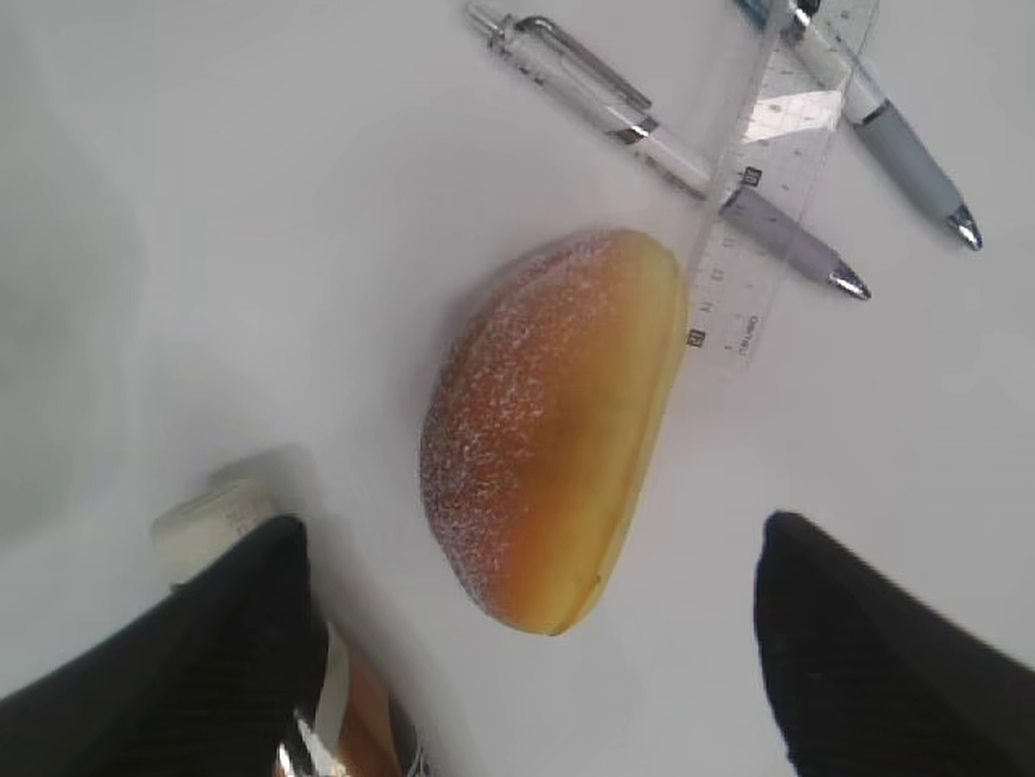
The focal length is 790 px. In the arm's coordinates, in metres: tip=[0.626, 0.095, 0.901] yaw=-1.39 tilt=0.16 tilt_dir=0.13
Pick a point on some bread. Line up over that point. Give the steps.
Bread: at (555, 381)
Spot straight below the gripper: (527, 426)
Error right in the picture ≈ 0.007 m
Error up in the picture ≈ 0.011 m
Picture right, in the arm's axes = (cos(yaw), sin(yaw)) = (cos(-1.39), sin(-1.39)) = (0.180, -0.984)
Picture up, in the arm's axes = (-sin(yaw), cos(yaw)) = (0.984, 0.180)
Move = error right × picture right + error up × picture up = 0.007 × (0.180, -0.984) + 0.011 × (0.984, 0.180) = (0.012, -0.005) m
Goal = tip + move = (0.626, 0.095) + (0.012, -0.005) = (0.638, 0.090) m
Length of the move = √(0.012² + (-0.005)²) = 0.013 m
Already lined up (within 0.02 m)? 0.013 < 0.02, so yes
